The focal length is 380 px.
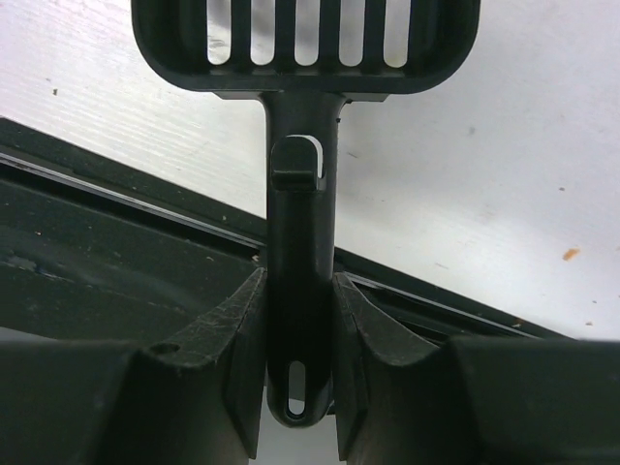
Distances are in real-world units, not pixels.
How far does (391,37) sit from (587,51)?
0.277 ft

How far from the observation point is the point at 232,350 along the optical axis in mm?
73

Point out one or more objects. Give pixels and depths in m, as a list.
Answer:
- scoop [300,126]: 0.115 m

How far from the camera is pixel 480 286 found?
0.248 m

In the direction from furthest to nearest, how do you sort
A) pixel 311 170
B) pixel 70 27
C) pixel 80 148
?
pixel 80 148 > pixel 70 27 > pixel 311 170

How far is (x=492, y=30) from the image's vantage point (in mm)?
156

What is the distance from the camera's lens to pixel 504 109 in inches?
6.93

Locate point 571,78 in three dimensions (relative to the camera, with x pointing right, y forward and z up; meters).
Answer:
(0.117, 0.168, 0.068)

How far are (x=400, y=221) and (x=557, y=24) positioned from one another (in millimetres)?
112

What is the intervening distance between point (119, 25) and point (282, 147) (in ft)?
0.342

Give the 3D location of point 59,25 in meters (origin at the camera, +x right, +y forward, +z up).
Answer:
(-0.102, 0.154, 0.084)

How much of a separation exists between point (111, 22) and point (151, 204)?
9.3 cm

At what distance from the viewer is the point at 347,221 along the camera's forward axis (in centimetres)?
21.6

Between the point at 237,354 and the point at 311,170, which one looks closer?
the point at 237,354

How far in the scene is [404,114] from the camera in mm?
178

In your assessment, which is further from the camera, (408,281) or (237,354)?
(408,281)

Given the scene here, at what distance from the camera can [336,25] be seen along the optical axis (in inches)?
4.72

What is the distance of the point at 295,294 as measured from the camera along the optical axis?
0.124 metres
